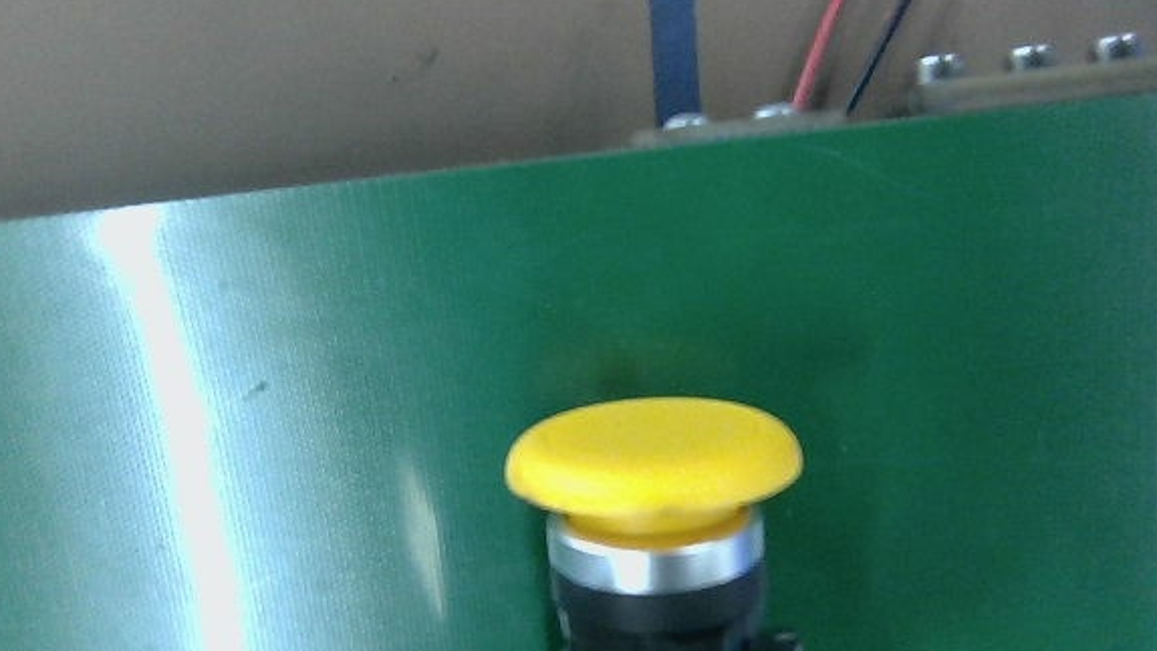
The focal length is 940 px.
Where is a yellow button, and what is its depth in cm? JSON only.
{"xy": [650, 468], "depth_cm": 13.0}
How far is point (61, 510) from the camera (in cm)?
16.2
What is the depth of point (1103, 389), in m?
0.157
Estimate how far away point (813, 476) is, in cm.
16.0
